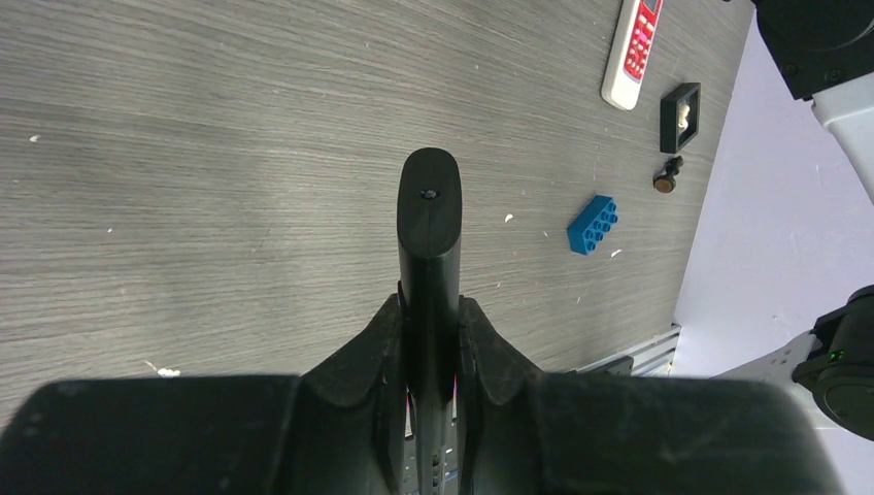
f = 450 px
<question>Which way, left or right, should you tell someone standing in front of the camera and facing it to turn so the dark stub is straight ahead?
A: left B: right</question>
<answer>A</answer>
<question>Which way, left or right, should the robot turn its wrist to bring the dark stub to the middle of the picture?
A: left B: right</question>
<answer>B</answer>
